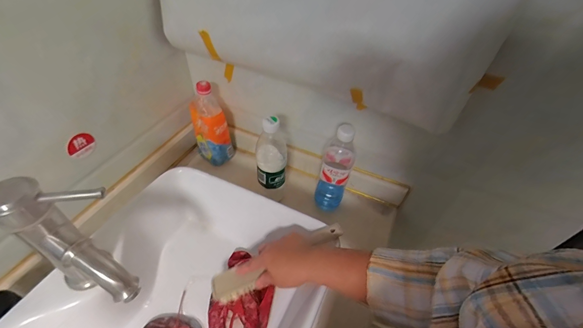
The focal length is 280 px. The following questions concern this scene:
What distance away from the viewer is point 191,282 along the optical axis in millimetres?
503

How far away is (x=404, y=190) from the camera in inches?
25.06

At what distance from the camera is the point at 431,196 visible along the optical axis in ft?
2.154

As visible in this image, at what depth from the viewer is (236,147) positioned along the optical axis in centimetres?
78.7

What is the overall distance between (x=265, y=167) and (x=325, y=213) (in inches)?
7.40

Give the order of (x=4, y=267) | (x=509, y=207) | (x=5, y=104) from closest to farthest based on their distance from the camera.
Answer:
(x=5, y=104), (x=4, y=267), (x=509, y=207)

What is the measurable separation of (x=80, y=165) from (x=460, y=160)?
0.723 meters

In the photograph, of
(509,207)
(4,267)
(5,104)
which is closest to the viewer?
(5,104)

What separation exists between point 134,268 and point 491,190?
2.263 feet

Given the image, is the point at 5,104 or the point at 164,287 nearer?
the point at 5,104

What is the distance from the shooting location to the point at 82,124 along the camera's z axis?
0.501m

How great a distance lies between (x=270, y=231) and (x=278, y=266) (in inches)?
4.88

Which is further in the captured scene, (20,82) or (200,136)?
(200,136)

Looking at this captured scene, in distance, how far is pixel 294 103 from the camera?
24.23 inches

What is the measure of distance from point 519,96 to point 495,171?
0.168 meters

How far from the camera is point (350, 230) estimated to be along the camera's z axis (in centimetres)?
63.1

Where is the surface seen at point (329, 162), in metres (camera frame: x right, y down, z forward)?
(0.084, -0.003, 0.620)

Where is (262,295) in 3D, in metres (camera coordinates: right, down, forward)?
(-0.048, 0.222, 0.474)

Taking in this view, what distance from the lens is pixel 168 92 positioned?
67.0 cm

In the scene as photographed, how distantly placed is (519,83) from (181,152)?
0.733 m

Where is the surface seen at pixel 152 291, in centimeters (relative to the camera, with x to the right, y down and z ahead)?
(-24.2, 22.1, 48.7)

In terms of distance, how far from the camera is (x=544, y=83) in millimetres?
407

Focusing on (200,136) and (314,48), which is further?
(200,136)
